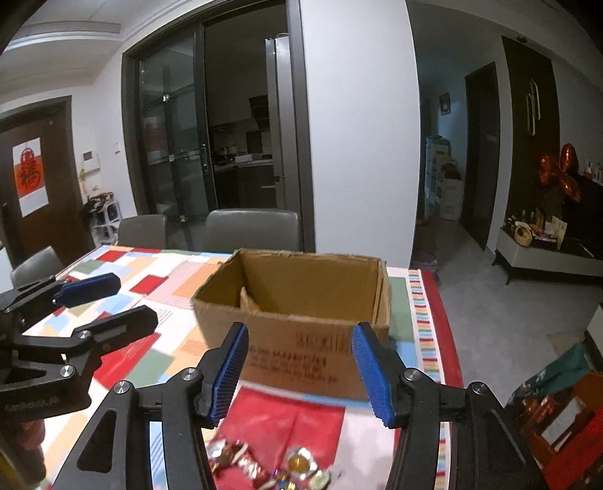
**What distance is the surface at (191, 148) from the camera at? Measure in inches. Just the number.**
60.5

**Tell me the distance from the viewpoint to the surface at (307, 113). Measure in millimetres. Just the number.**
1177

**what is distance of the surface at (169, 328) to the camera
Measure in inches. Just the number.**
16.9

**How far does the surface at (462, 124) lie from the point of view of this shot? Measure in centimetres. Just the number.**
258.2

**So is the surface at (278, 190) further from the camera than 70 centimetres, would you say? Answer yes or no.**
Yes

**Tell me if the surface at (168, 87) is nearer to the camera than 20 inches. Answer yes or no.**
No

